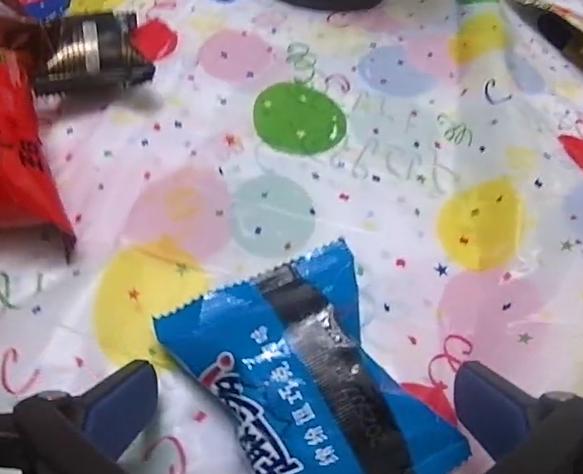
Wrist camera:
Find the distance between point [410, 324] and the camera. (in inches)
7.5
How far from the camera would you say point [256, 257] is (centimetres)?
19.9
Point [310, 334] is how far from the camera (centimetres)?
14.7
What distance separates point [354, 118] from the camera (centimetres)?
25.5
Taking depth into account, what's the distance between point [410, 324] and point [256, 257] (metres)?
0.062
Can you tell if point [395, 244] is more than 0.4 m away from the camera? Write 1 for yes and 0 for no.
0
